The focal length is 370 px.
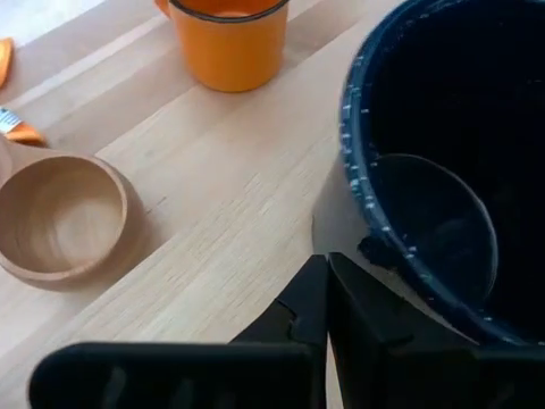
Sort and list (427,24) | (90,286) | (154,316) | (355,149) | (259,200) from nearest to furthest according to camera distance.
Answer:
(355,149) → (427,24) → (154,316) → (259,200) → (90,286)

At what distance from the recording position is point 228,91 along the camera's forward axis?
1.180 feet

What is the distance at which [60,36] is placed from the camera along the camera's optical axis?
0.375 meters

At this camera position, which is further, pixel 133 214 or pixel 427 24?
pixel 133 214

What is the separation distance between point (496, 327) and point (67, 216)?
11.30 inches

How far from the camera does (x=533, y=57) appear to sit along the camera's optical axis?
12.0 centimetres

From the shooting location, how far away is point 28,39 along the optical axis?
372 millimetres

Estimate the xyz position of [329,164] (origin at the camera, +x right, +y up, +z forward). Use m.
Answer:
(0.028, 0.020, 0.181)

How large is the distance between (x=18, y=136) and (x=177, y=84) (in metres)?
0.146

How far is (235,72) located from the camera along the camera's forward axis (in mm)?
329

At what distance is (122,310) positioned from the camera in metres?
0.150

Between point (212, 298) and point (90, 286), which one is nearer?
point (212, 298)

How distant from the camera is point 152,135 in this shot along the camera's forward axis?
0.346 m

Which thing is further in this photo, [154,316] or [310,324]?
[154,316]

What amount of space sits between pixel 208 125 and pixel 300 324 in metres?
0.312

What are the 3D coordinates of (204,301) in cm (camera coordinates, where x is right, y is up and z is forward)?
(-2.8, -4.1, 15.4)

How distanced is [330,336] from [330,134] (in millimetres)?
117

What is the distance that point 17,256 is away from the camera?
241 millimetres

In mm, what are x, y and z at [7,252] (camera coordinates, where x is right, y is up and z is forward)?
(-170, -31, 238)

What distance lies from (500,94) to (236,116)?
0.260 meters

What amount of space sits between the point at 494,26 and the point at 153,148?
289 mm

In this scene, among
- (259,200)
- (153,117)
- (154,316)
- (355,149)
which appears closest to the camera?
(355,149)

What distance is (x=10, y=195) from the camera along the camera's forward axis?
0.252 meters
